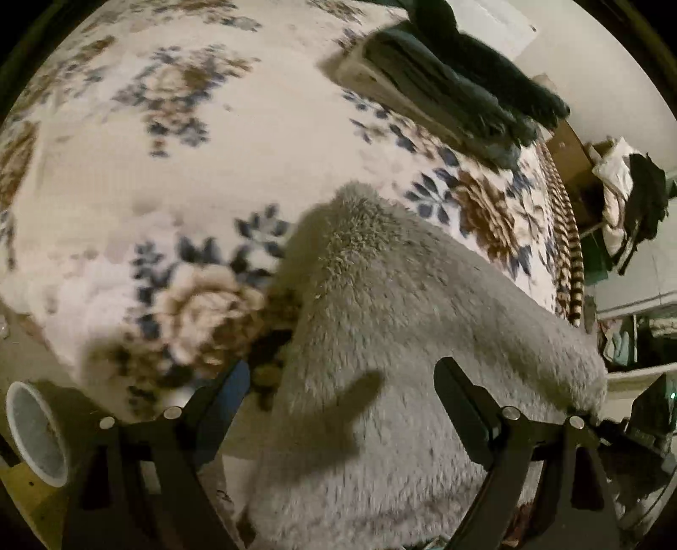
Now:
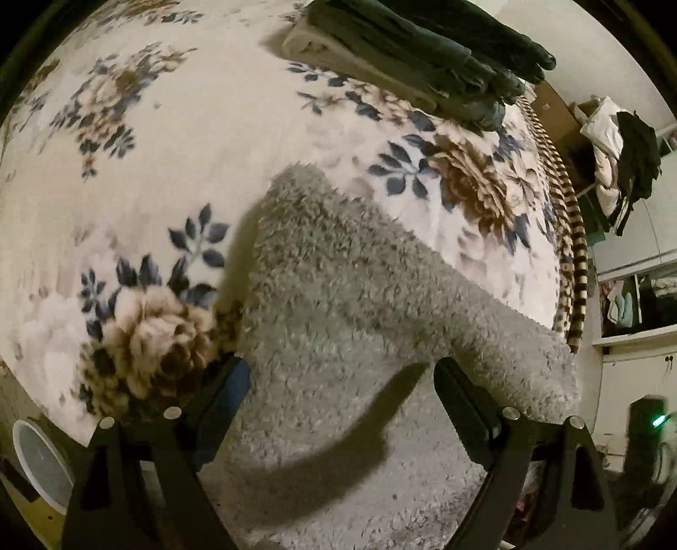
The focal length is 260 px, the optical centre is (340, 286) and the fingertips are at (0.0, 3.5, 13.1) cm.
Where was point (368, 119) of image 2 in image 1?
[406, 151]
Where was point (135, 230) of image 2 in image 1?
[201, 213]
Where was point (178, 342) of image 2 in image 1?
[230, 317]
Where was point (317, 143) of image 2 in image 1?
[366, 167]
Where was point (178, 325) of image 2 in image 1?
[232, 302]
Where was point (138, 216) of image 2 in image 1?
[206, 202]
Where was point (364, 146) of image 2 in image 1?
[402, 174]
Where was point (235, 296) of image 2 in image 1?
[288, 283]
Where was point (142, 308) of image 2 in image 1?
[199, 283]
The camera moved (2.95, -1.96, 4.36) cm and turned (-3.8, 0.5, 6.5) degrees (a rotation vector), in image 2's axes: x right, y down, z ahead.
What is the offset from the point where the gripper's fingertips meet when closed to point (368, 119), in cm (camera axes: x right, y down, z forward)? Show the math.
In image 1: (406, 151)
Lens distortion: too large to triangulate
Depth by eye ≈ 23.7 cm
Right of the camera ≈ 3.0 cm
Down from the camera ≈ -18.0 cm
Offset = (right, down, depth) − fingertips = (3.0, -18.0, 23.7) − (0.0, 3.5, 13.1) = (3.0, -21.5, 10.6) cm
Would closing now pinch that exact spot? no
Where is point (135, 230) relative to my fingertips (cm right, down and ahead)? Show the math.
In image 1: (201, 213)
Lens distortion: too large to triangulate
Depth by eye ≈ 14.8 cm
Right of the camera ≈ -15.7 cm
Down from the camera ≈ -4.3 cm
Offset = (right, down, depth) − fingertips = (-15.7, -4.3, 14.8) − (0.0, 3.5, 13.1) = (-15.7, -7.8, 1.7) cm
Would closing now pinch that exact spot? no
